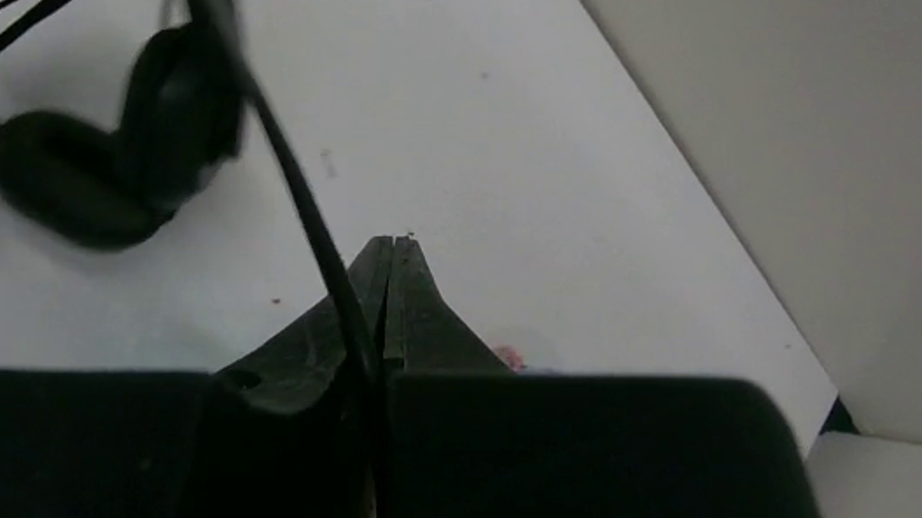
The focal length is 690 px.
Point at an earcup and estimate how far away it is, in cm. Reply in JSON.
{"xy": [51, 160], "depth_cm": 33.5}
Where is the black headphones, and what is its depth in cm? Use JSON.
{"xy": [102, 188], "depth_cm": 34.3}
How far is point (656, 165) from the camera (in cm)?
68.1
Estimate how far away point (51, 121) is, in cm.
34.4
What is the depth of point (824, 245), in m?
0.645
